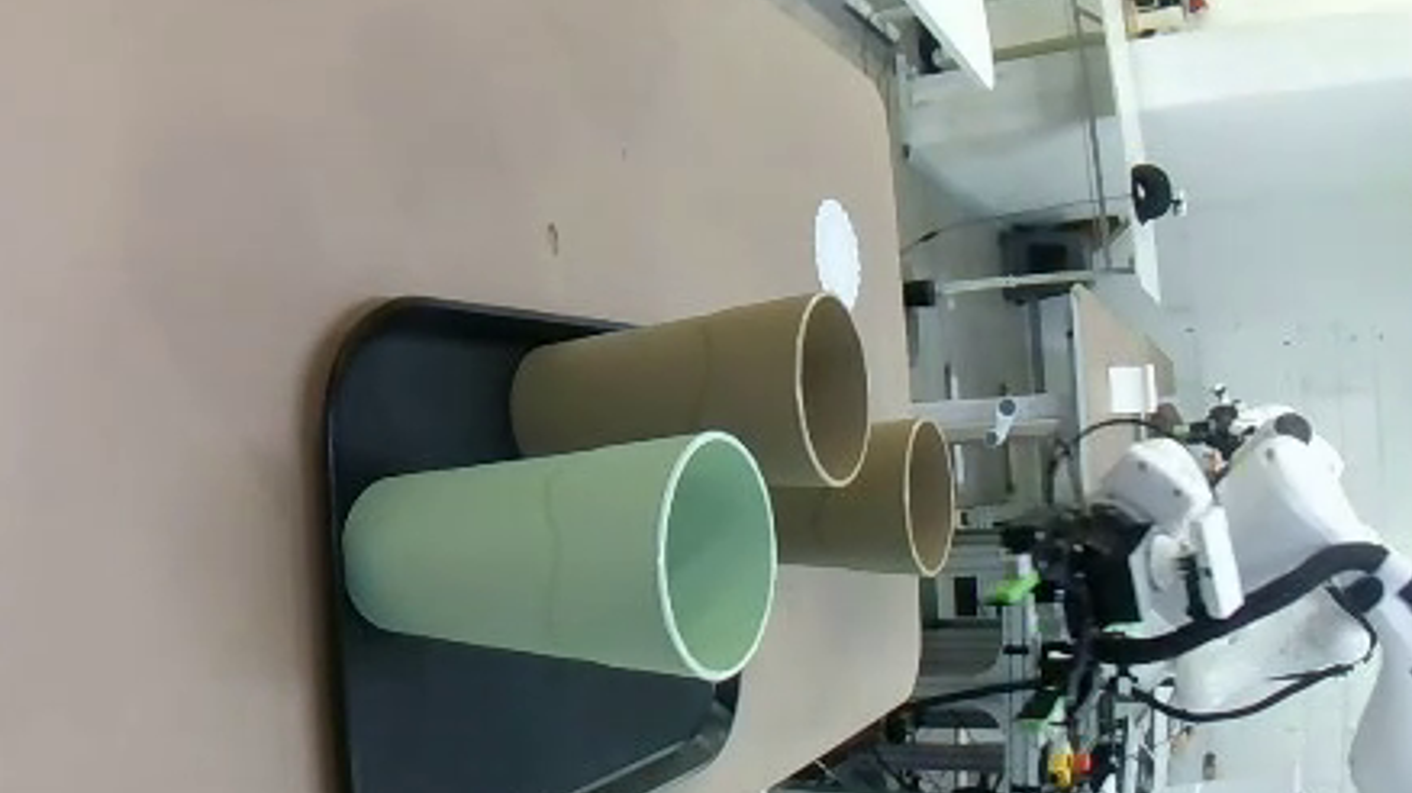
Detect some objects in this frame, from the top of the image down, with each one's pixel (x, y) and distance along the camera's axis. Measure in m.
- brown cup: [788, 378], 0.476 m
- brown cup: [897, 510], 0.583 m
- green cup: [659, 556], 0.370 m

